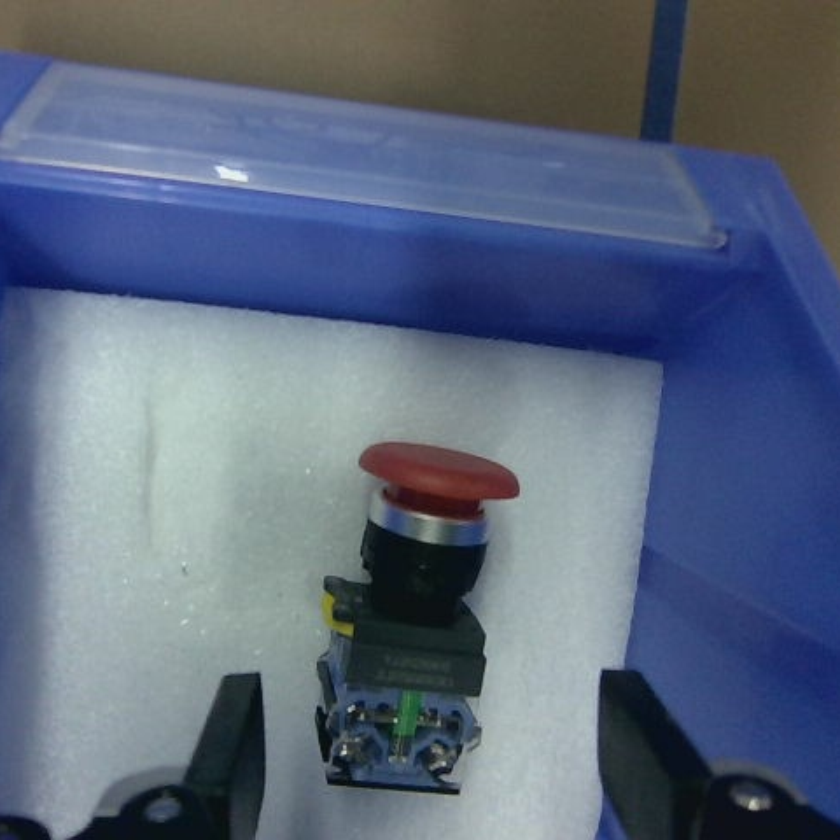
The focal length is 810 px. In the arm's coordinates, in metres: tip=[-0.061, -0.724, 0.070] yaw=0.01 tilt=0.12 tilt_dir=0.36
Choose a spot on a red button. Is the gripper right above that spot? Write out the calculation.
Red button: pixel (413, 595)
Going straight down, the gripper lands at: (405, 659)
Offset right in the image ~ 0.003 m
Offset up in the image ~ 0.014 m
Image right, in the arm's axes = (cos(yaw), sin(yaw)) = (cos(0.01), sin(0.01)) = (1.000, 0.010)
Image up, in the arm's axes = (-sin(yaw), cos(yaw)) = (-0.010, 1.000)
Move = offset right * image right + offset up * image up = 0.003 * (1.000, 0.010) + 0.014 * (-0.010, 1.000) = (0.003, 0.014) m
New position = tip + move = (-0.061, -0.724) + (0.003, 0.014) = (-0.058, -0.710) m
Length of the move = sqrt(0.003**2 + 0.014**2) = 0.014 m
Lined up (within 0.02 m)? 0.014 < 0.02, so yes
